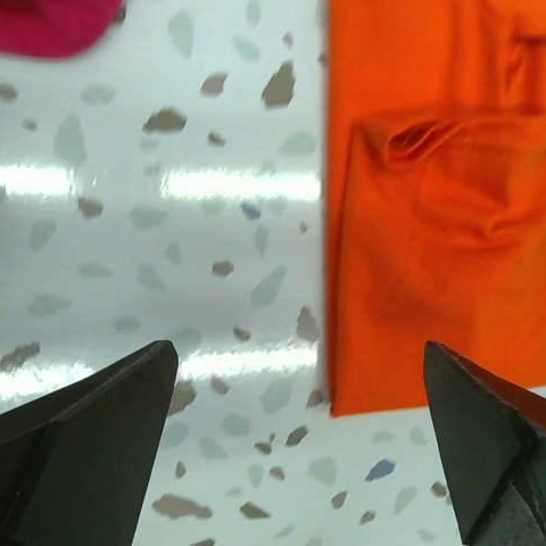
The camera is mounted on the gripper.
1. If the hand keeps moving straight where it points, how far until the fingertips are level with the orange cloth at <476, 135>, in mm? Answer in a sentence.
Only counting the approach direction, the orange cloth at <476, 135> is forward of the fingertip plane by 114 millimetres.
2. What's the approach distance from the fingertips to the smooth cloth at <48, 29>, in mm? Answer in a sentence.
In the gripper's forward direction, the gap from the tips to the smooth cloth at <48, 29> measures 115 millimetres.
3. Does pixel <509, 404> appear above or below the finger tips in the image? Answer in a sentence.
Pixel <509, 404> appears below the finger tips in the image.
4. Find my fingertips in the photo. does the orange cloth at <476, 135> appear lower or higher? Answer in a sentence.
In the photo, the orange cloth at <476, 135> appears higher than the fingertips.
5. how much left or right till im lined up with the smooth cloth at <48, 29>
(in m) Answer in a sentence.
With respect to the gripper tips, the lateral displacement of the smooth cloth at <48, 29> is 0.103 metres to the left.
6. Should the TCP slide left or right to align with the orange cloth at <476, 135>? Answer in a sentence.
With the gripper as reference, the orange cloth at <476, 135> sits to the right.
